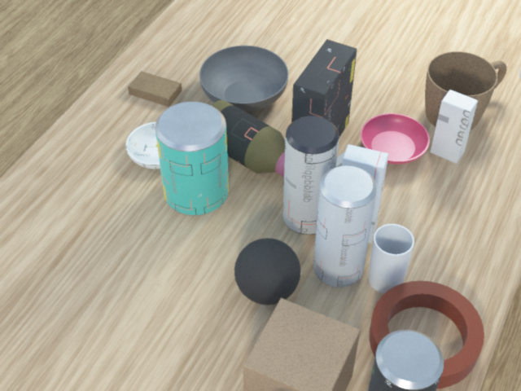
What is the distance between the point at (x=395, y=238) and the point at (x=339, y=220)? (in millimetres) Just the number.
95

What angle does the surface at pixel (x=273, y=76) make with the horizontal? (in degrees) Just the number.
39

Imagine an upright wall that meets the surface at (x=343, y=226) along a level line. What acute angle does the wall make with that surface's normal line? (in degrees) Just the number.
90

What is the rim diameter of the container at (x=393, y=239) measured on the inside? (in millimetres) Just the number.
37

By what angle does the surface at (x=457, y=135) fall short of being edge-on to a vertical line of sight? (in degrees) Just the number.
0

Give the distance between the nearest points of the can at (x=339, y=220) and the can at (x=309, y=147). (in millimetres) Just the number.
23

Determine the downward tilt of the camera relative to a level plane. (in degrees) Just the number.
49

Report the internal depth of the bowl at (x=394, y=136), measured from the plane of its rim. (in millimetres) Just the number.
16

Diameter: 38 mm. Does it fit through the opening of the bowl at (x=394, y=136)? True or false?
true

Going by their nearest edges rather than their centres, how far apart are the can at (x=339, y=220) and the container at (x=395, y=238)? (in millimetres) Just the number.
5

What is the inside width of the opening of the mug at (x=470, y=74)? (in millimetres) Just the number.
80

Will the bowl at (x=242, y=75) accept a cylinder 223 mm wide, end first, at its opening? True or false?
false

